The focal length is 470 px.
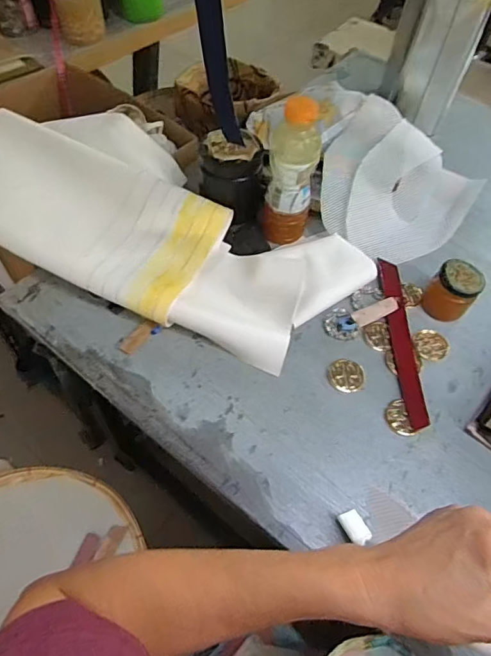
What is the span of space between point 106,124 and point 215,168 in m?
0.205

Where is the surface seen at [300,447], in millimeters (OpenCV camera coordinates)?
(64, 138, 538)

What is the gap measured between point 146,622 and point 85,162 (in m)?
0.592

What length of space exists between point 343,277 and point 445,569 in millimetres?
425

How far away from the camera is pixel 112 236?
646 mm

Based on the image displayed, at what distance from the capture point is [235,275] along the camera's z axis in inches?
25.23

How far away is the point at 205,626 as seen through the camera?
29.7 centimetres

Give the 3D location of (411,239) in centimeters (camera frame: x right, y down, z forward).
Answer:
(25.5, -13.5, 71.6)

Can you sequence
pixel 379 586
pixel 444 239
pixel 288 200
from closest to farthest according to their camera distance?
pixel 379 586
pixel 288 200
pixel 444 239

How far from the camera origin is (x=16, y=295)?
0.630 meters

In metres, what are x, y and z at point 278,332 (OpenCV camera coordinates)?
(0.041, 0.005, 0.586)

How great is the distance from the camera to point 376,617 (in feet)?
0.897

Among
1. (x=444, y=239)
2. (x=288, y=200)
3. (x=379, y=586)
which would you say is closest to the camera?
(x=379, y=586)

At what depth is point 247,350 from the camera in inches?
23.13

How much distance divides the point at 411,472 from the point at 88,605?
36.4 centimetres

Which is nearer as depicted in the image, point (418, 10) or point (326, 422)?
point (326, 422)

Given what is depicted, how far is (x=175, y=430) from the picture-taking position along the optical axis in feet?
1.773

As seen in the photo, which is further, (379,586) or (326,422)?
(326,422)

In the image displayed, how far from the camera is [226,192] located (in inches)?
26.87

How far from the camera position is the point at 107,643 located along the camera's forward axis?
0.268 meters

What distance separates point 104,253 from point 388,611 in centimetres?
52.2

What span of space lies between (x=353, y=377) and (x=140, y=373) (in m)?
0.265

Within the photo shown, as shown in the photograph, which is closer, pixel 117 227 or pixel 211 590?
pixel 211 590
